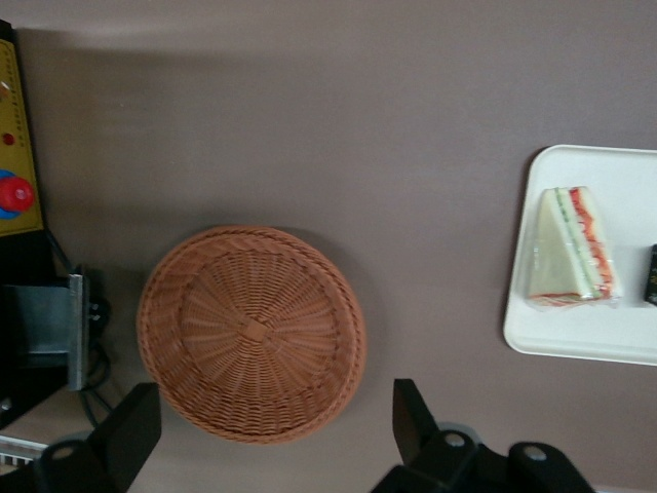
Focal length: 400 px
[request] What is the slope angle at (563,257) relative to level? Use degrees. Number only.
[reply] 89
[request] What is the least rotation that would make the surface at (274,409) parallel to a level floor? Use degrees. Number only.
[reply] 49
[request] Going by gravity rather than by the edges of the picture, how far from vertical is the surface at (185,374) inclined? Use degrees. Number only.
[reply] 31
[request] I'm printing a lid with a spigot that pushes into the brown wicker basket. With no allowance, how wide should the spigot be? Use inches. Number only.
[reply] 10.7
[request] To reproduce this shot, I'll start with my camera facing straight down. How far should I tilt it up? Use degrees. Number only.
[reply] 12
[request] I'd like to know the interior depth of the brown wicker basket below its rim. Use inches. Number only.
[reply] 1.8
